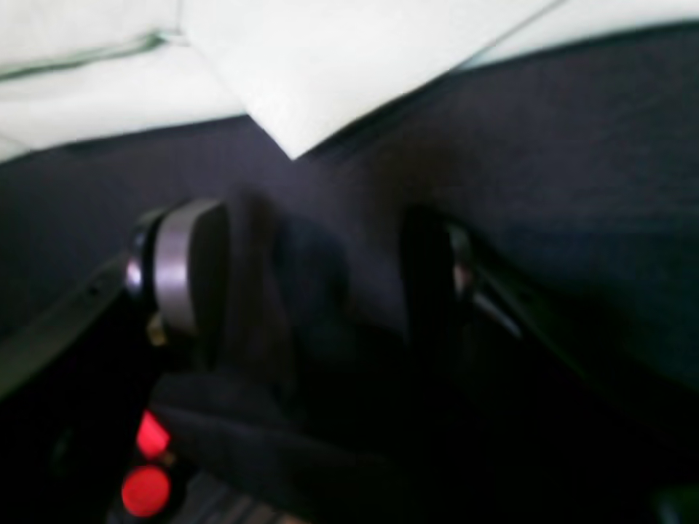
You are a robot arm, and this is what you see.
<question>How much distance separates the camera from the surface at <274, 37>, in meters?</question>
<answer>Approx. 0.11 meters.</answer>
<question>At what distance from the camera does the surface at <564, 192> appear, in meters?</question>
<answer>Approx. 0.10 meters.</answer>
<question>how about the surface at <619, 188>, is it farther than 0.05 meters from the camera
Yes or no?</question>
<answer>Yes.</answer>
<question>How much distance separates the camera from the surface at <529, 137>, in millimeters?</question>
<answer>Approx. 103 millimeters.</answer>
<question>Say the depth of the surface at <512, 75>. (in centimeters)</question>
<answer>Approx. 10 centimeters.</answer>
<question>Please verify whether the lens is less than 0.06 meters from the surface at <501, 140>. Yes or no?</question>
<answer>No.</answer>
